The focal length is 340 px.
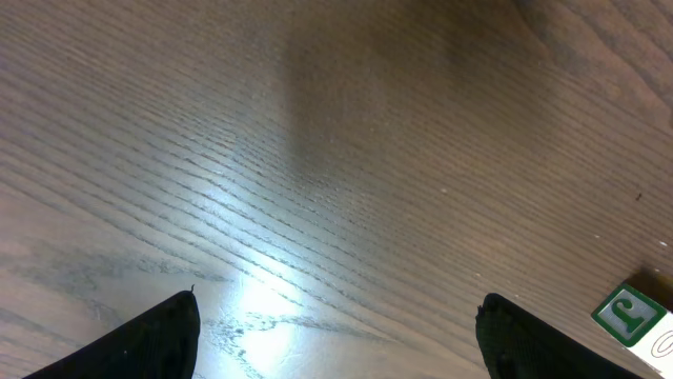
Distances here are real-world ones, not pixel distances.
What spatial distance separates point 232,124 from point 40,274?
0.136 meters

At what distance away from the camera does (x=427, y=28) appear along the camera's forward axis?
16.5 centimetres

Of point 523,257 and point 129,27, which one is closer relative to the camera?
point 129,27

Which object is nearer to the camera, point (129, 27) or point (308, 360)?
point (129, 27)

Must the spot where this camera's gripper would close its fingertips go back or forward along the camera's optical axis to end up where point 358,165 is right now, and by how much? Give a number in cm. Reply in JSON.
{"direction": "forward", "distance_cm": 8.5}

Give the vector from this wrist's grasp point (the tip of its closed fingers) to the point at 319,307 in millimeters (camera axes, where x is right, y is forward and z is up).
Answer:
(-11, 107, -36)

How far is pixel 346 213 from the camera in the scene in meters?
0.187

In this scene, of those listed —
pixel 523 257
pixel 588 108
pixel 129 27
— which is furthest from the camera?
pixel 523 257

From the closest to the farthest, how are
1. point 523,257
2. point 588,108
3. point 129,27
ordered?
point 129,27 < point 588,108 < point 523,257

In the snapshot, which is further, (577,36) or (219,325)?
(219,325)

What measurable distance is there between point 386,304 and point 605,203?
0.461 ft

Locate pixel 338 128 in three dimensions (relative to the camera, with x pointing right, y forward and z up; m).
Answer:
(-0.001, 0.175, 0.031)

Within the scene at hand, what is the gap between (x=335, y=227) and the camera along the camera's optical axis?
7.45 inches

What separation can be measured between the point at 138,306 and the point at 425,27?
0.709 ft

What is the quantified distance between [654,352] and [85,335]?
0.325 metres

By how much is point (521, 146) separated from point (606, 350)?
0.159 m

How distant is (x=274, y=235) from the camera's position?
18.8cm

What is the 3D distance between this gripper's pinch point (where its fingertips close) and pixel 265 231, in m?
0.100

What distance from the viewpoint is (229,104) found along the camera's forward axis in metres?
0.168

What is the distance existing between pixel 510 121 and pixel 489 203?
0.150 feet

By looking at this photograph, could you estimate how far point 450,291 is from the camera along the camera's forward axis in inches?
8.08

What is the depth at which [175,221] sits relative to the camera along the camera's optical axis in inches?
7.17

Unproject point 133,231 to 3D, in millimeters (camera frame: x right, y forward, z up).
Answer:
(-111, 182, -22)

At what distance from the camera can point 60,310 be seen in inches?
7.54

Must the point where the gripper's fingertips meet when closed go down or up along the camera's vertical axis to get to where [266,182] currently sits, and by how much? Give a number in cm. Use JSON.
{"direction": "up", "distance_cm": 3.8}

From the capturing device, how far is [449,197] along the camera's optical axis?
18.9 cm

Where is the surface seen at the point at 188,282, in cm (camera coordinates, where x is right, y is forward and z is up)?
(-8.5, 19.2, -5.2)
